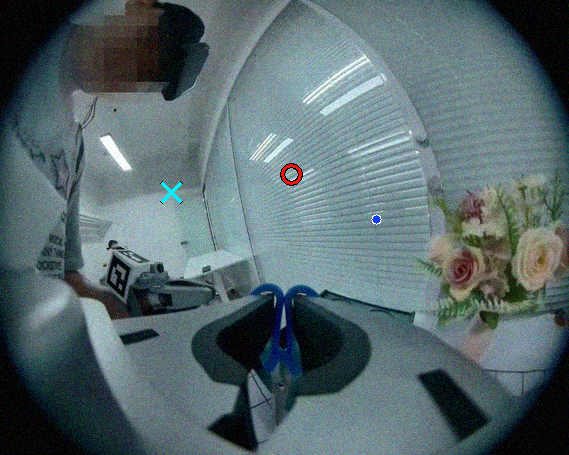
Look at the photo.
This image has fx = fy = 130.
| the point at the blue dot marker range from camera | 0.347 metres. |
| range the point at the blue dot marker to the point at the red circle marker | 0.399 metres. |
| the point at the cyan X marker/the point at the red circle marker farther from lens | The point at the cyan X marker. |
